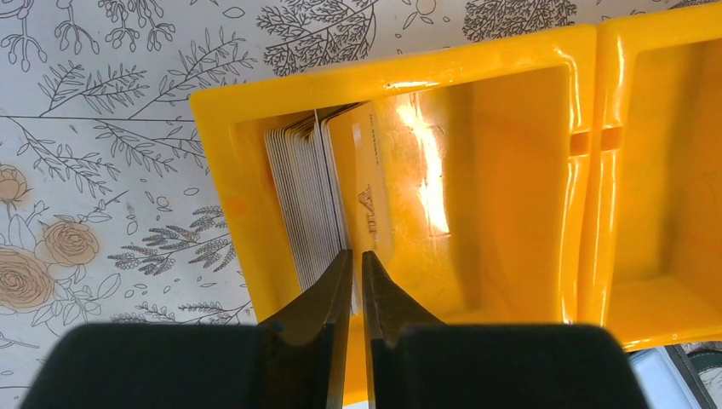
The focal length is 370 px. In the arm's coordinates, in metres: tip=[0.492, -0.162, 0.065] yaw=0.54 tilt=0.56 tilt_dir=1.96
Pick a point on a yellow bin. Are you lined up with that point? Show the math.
Yellow bin: pixel (650, 266)
Going straight down, the gripper lands at: (355, 245)
Gap right in the image ≈ 0.189 m
Gap up in the image ≈ -0.041 m
Image right, in the arm's axes = (cos(yaw), sin(yaw)) = (cos(0.54), sin(0.54)) = (0.858, 0.514)
Image up, in the arm's axes = (-sin(yaw), cos(yaw)) = (-0.514, 0.858)
Move = gap right × image right + gap up × image up = 0.189 × (0.858, 0.514) + (-0.041) × (-0.514, 0.858) = (0.183, 0.062) m
Goal = tip + move = (0.492, -0.162) + (0.183, 0.062) = (0.675, -0.100) m
Length of the move = √(0.183² + 0.062²) = 0.193 m
Lined up (within 0.02 m)? 0.193 ≥ 0.02, so no
